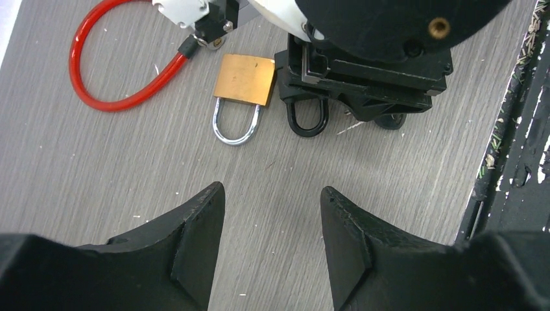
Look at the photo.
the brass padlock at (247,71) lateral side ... left
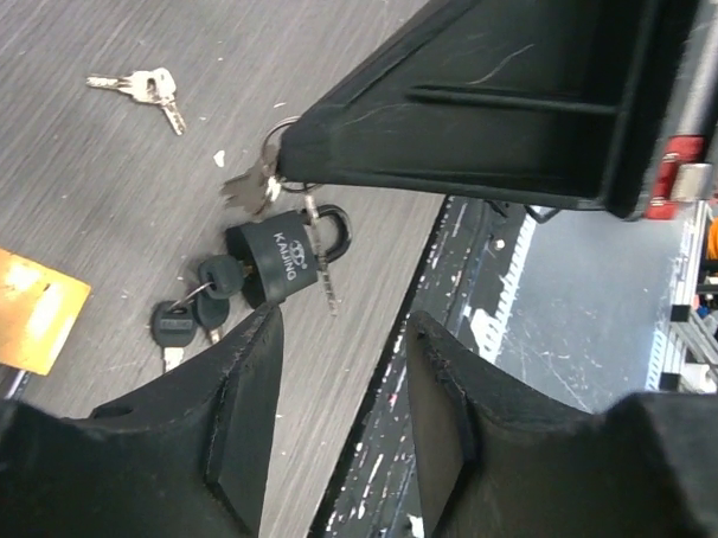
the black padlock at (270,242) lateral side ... left
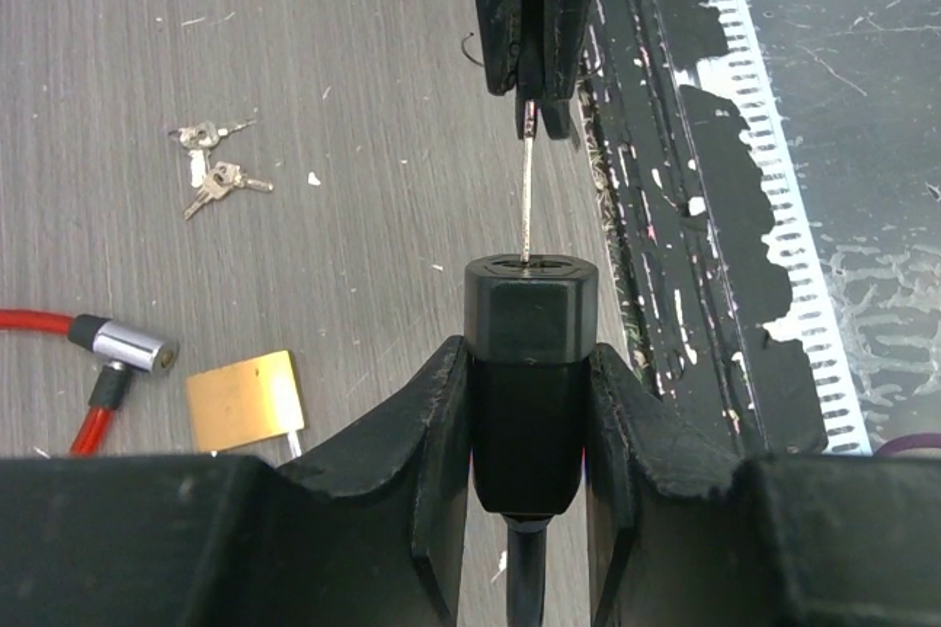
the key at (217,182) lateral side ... left
